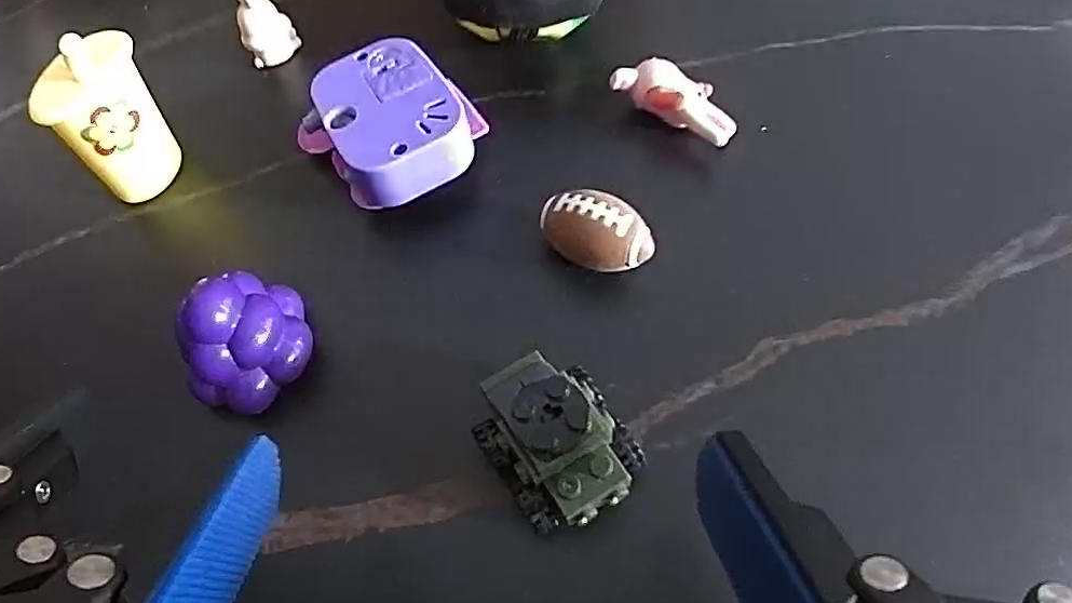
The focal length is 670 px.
the yellow plastic cup depth from viewpoint ... 18.1cm
the small brown toy football real width ... 2.9cm
the purple plastic toy block at (393, 122) camera distance ... 18.7cm
the purple plastic toy block at (393, 122) / the small brown toy football at (591, 229) distance ... 6.5cm
